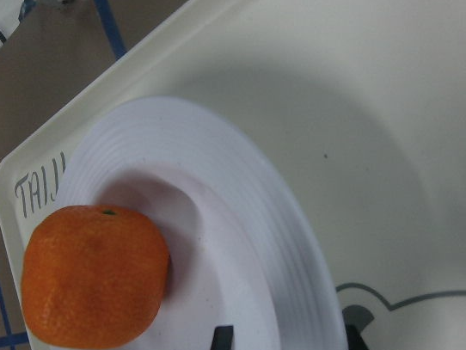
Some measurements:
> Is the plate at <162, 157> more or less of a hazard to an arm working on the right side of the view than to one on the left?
Less.
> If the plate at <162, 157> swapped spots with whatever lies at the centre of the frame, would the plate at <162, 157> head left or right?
Right.
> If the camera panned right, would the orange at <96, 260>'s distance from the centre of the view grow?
Yes.
